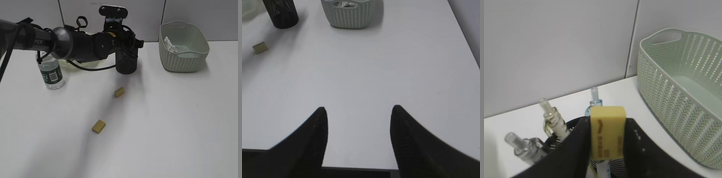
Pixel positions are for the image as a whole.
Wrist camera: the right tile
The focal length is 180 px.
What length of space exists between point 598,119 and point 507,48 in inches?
7.13

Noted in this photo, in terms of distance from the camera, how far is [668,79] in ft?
0.745

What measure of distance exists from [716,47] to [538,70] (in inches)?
11.66

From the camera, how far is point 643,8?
11.47 inches

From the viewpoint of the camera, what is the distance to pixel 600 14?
0.261 metres

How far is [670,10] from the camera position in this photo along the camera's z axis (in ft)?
1.045

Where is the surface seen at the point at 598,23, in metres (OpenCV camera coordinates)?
(-0.007, -0.086, 0.268)

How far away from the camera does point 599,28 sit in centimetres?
27.3

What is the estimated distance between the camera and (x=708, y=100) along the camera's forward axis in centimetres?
32.4

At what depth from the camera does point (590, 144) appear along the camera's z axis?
110mm

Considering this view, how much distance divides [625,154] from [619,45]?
0.229 m

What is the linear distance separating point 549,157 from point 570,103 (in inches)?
8.89

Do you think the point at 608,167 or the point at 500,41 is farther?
the point at 500,41

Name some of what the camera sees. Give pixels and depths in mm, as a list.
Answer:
- yellow eraser (606,131): 107 mm

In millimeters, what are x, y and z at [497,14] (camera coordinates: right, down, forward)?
(-116, -75, 202)

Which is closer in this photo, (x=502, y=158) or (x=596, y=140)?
(x=596, y=140)

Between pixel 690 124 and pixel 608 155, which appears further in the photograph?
pixel 690 124

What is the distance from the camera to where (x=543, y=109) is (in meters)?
0.127
